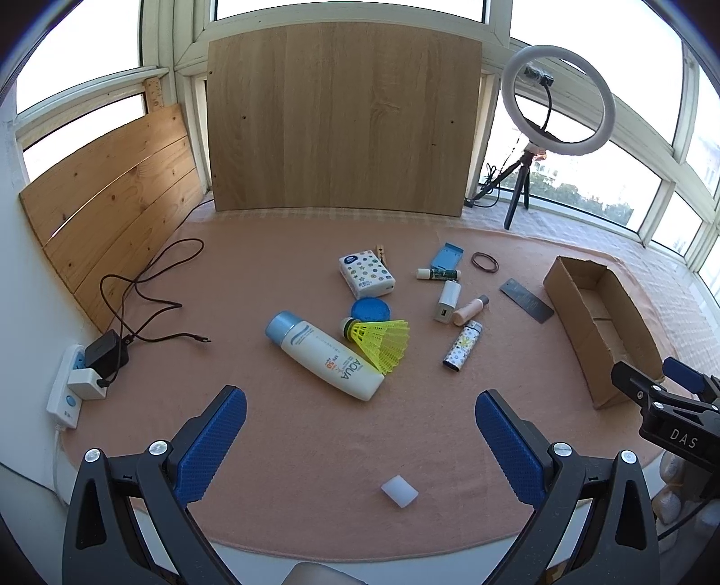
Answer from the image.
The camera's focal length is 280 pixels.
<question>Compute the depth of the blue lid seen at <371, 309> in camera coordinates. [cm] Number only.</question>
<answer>35.6</answer>
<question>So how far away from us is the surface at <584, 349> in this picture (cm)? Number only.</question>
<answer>30.8</answer>
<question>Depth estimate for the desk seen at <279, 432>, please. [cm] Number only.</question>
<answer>25.7</answer>
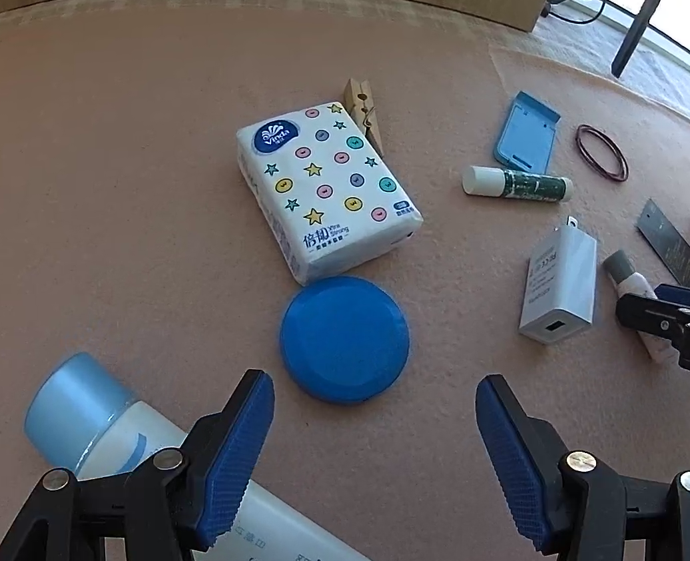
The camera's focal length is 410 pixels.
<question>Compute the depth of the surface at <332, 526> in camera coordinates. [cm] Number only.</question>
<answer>13.7</answer>
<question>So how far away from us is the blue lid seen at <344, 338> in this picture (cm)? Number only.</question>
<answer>15.4</answer>
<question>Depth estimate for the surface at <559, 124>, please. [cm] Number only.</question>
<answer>26.2</answer>
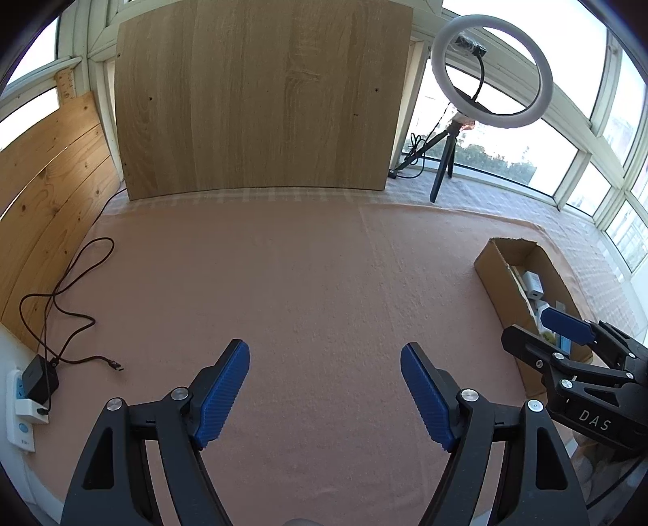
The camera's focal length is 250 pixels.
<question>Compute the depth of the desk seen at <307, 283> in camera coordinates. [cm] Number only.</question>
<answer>32.6</answer>
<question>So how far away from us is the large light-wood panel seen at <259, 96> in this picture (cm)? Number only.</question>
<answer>33.7</answer>
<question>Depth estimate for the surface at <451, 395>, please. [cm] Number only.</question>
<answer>7.3</answer>
